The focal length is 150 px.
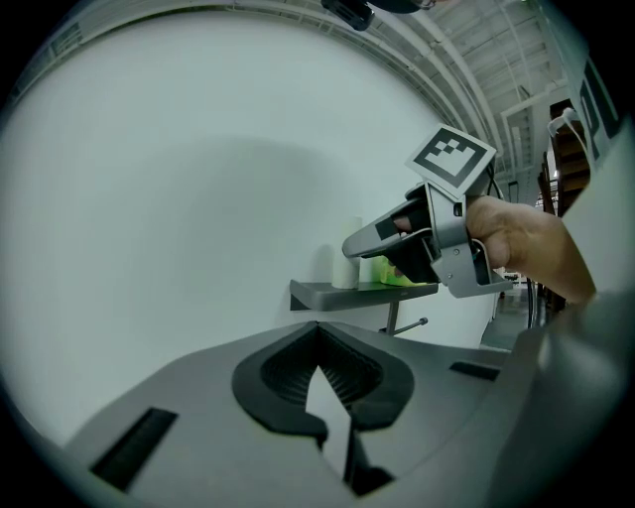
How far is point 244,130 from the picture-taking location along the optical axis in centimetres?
19.9

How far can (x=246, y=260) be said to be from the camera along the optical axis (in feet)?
0.666

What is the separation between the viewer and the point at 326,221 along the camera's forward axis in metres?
0.258

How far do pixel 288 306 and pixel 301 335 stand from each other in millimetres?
148

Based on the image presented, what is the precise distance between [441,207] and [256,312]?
25.4 centimetres

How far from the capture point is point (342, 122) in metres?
0.287

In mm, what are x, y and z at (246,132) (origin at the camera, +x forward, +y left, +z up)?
(201, 120, 206)

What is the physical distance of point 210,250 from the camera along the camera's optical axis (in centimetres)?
18.2

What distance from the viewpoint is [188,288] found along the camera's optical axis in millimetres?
167

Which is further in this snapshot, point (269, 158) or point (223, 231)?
point (269, 158)

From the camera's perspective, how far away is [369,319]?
292 millimetres

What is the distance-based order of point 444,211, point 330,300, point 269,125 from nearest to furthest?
1. point 444,211
2. point 330,300
3. point 269,125

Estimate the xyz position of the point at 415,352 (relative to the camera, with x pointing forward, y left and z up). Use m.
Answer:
(0.057, -0.048, -0.049)

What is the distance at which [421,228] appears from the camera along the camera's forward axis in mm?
133

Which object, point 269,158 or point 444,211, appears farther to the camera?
point 269,158

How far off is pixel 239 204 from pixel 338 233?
17.0cm

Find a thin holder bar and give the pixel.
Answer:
(409, 324)

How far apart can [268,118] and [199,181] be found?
0.560ft
